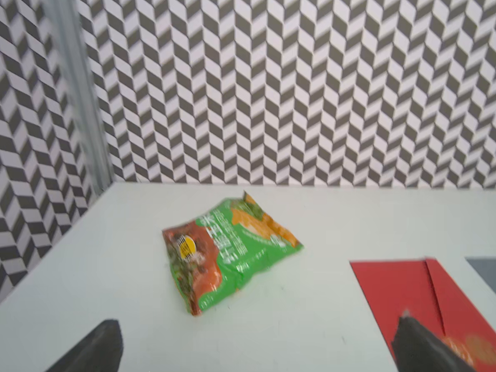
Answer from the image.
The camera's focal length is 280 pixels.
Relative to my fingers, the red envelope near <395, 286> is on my right.
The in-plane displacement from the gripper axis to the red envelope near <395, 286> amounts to 17 cm to the right and 17 cm down.
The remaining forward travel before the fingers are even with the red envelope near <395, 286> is 17 cm.
